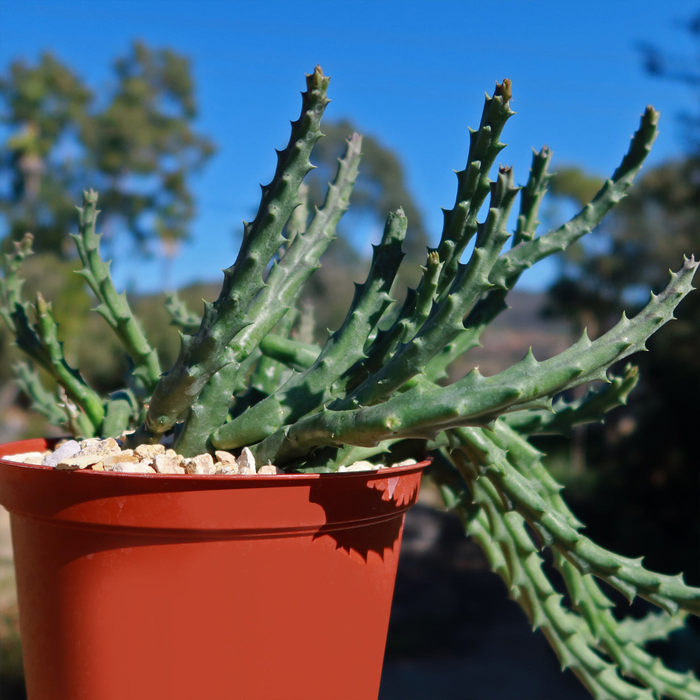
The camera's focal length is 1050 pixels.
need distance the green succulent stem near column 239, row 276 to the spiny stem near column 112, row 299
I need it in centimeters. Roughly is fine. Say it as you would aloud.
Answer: nine centimetres
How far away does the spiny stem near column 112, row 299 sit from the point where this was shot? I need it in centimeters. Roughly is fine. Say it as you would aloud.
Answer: forty-one centimetres
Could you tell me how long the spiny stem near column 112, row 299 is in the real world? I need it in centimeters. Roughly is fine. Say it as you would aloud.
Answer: eight centimetres
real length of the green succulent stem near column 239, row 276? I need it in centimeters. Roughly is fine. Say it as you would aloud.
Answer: thirteen centimetres
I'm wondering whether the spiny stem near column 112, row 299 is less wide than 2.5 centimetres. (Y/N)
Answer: Y
